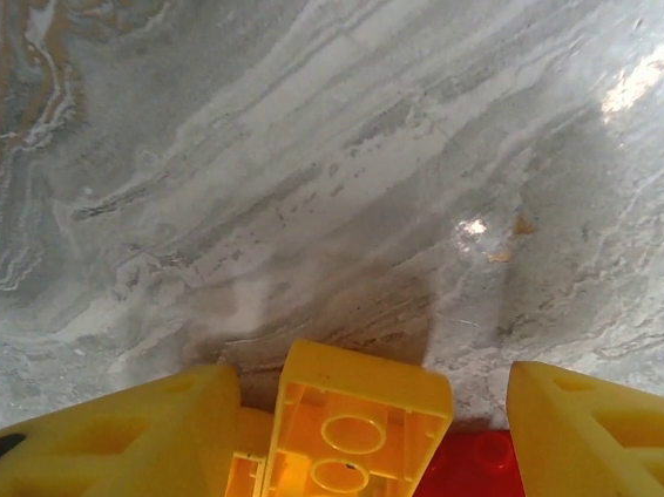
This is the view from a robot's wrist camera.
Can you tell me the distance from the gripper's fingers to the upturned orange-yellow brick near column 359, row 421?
roughly 0.6 cm
